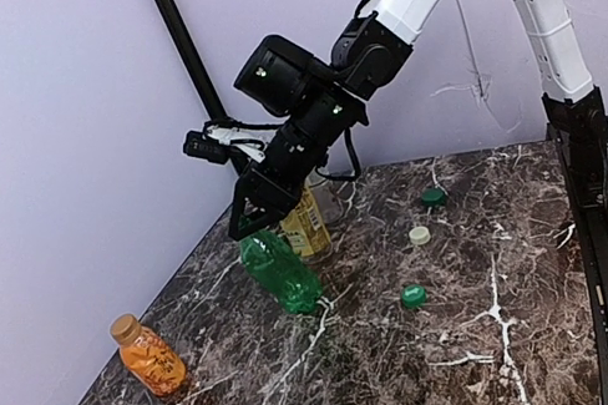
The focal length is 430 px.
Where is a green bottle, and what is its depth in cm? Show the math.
Location: (269, 259)
Endpoints: (265, 289), (297, 257)
Apparent size = sqrt((297 - 265)**2 + (289 - 257)**2) = 45 px
Physical size ~ 5.9 cm
Depth = focal length * physical size / apparent size = 430 * 5.9 / 45 = 56.4 cm
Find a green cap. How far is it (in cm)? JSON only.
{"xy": [414, 295], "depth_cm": 51.2}
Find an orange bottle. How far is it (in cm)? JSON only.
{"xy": [145, 353], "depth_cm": 49.8}
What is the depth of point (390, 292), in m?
0.549
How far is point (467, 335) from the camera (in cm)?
44.4
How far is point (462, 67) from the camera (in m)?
0.763
